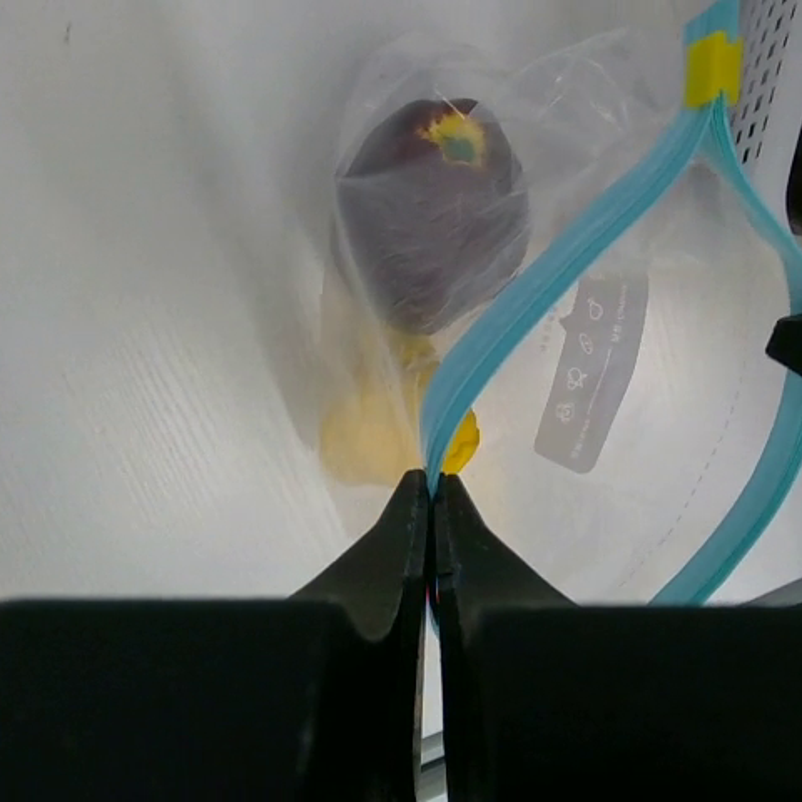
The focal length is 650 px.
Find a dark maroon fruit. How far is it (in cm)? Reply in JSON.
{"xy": [433, 192], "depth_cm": 29.1}
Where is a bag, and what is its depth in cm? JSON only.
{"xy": [563, 259], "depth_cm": 14.1}
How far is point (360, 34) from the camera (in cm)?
28.7
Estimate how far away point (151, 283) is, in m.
0.29
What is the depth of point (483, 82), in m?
0.30
